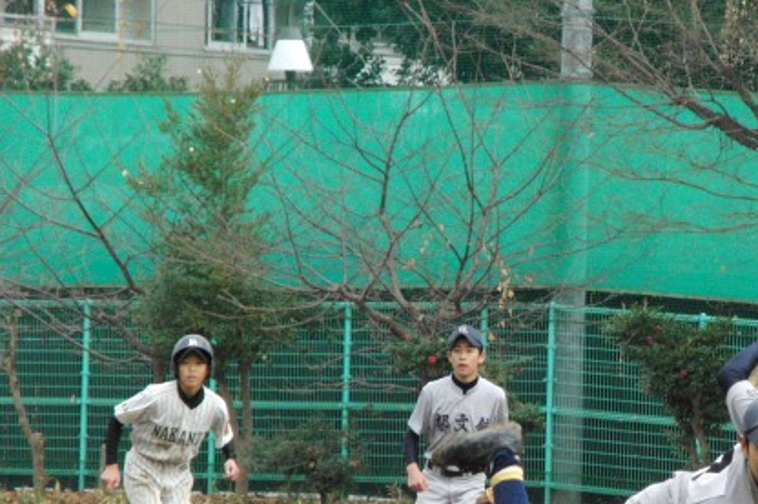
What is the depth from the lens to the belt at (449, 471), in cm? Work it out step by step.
Edge pixels: (425, 469), (479, 472)
Real size parallel to the image plane ~ 28.2 cm
Size in the image = sqrt((479 - 425)**2 + (472 - 469)**2) = 54 px
Focal length ~ 8440 px
Distance = focal length * real size / size in the image = 8440 * 28.2 / 54 = 4407.6 cm
